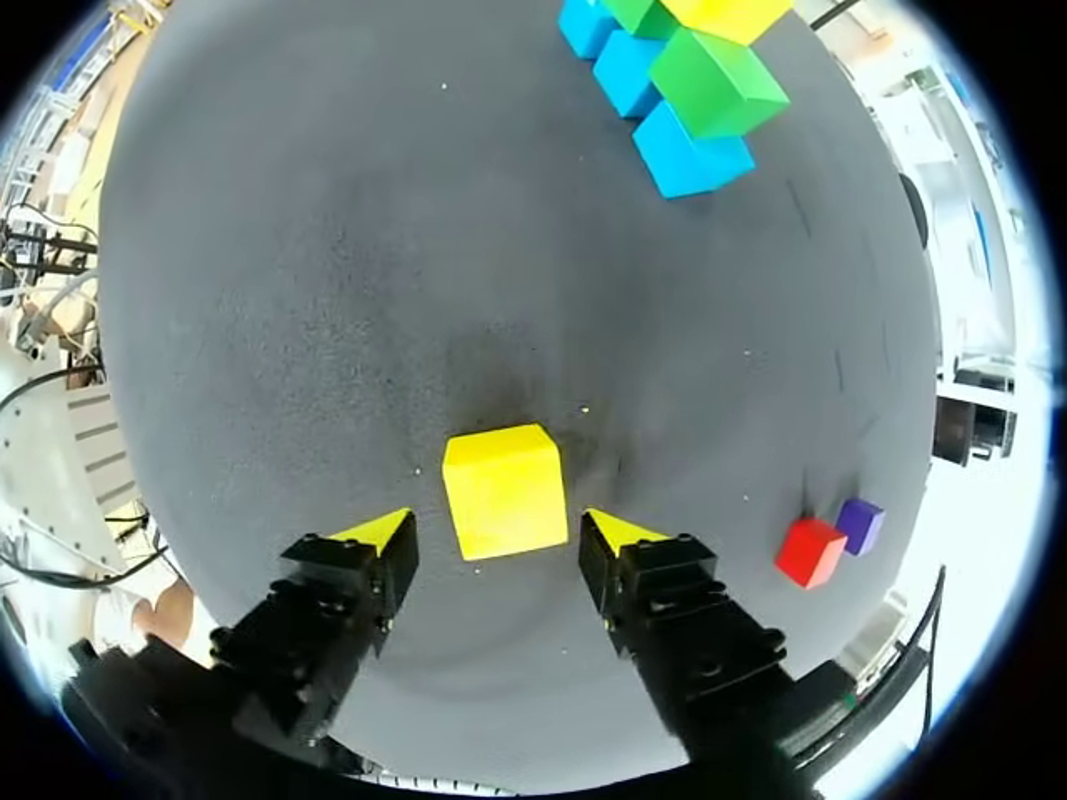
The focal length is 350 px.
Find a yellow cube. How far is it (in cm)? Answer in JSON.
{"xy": [502, 474], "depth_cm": 8.6}
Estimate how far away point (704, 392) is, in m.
0.123
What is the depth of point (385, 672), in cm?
12.7
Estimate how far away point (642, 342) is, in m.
0.118
